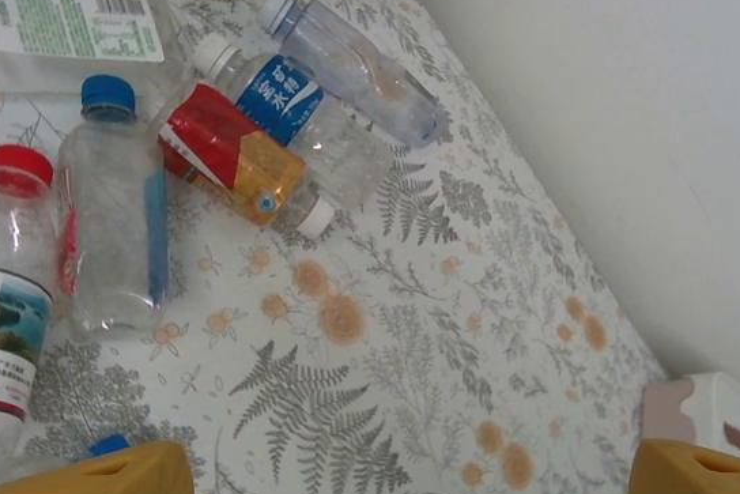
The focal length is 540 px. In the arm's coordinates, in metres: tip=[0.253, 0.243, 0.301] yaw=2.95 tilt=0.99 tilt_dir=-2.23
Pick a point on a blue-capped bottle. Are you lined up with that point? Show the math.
Blue-capped bottle: pixel (108, 221)
Going straight down, the gripper lands at: (135, 485)
Gap right in the image: about -0.046 m
Gap up in the image: about 0.137 m
Image right, in the arm's axes = (cos(yaw), sin(yaw)) = (cos(2.95), sin(2.95)) = (-0.982, 0.190)
Image up, in the arm's axes = (-sin(yaw), cos(yaw)) = (-0.190, -0.982)
Move = gap right * image right + gap up * image up = -0.046 * (-0.982, 0.190) + 0.137 * (-0.190, -0.982) = (0.019, -0.143) m
Goal = tip + move = (0.253, 0.243) + (0.019, -0.143) = (0.272, 0.100) m
Length of the move = sqrt(0.019^2 + (-0.143)^2) = 0.144 m
Lined up (within 0.02 m)? 0.144 >= 0.02, so no
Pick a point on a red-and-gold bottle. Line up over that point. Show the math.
Red-and-gold bottle: pixel (231, 150)
Going straight down, the gripper lands at: (135, 485)
Gap right in the image: about 0.014 m
Gap up in the image: about 0.204 m
Image right, in the arm's axes = (cos(yaw), sin(yaw)) = (cos(2.95), sin(2.95)) = (-0.982, 0.190)
Image up, in the arm's axes = (-sin(yaw), cos(yaw)) = (-0.190, -0.982)
Move = gap right * image right + gap up * image up = 0.014 * (-0.982, 0.190) + 0.204 * (-0.190, -0.982) = (-0.053, -0.198) m
Goal = tip + move = (0.253, 0.243) + (-0.053, -0.198) = (0.200, 0.045) m
Length of the move = sqrt((-0.053)^2 + (-0.198)^2) = 0.205 m
Already lined up (within 0.02 m)? 0.205 >= 0.02, so no
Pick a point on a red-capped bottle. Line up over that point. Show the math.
Red-capped bottle: pixel (12, 221)
Going straight down, the gripper lands at: (135, 485)
Gap right in the image: about -0.091 m
Gap up in the image: about 0.138 m
Image right, in the arm's axes = (cos(yaw), sin(yaw)) = (cos(2.95), sin(2.95)) = (-0.982, 0.190)
Image up, in the arm's axes = (-sin(yaw), cos(yaw)) = (-0.190, -0.982)
Move = gap right * image right + gap up * image up = -0.091 * (-0.982, 0.190) + 0.138 * (-0.190, -0.982) = (0.063, -0.153) m
Goal = tip + move = (0.253, 0.243) + (0.063, -0.153) = (0.316, 0.090) m
Length of the move = sqrt(0.063^2 + (-0.153)^2) = 0.165 m
Already lined up (within 0.02 m)? 0.165 >= 0.02, so no
